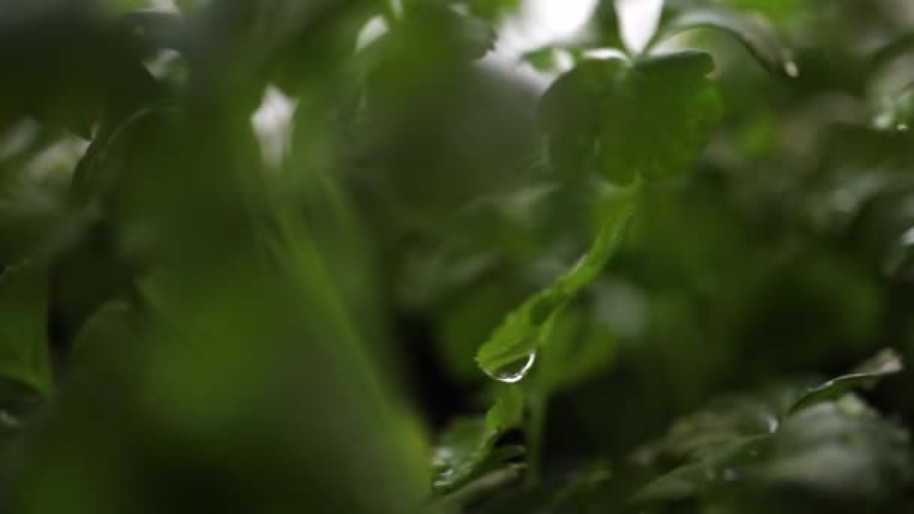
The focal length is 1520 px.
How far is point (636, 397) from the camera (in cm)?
16.4
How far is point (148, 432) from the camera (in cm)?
10.0
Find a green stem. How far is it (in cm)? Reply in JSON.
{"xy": [534, 439], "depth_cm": 13.5}
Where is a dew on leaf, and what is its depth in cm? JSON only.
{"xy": [513, 370], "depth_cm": 11.8}
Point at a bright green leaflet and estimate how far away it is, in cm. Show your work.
Location: (558, 293)
Edge pixels: (487, 368), (639, 181)
Size in pixels = √((639 − 487)² + (368 − 181)²) = 241 px
Real size ≈ 1.8 cm
Depth = focal length × real size ÷ size in pixels = 1520 × 1.8 ÷ 241 = 11.4 cm
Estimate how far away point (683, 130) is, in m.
0.125
